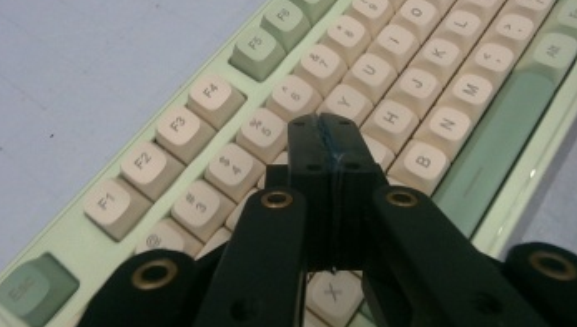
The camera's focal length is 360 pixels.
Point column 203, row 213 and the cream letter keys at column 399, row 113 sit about 8.3 centimeters from each other.
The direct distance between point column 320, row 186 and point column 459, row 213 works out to 6.6 centimeters.
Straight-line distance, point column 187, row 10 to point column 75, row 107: 8.6 centimeters.
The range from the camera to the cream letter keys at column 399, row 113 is 13.9 centimeters.
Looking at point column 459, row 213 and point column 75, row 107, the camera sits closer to point column 459, row 213.
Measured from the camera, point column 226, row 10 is 21.9 centimeters away.
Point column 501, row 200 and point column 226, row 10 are 18.0 centimeters apart.
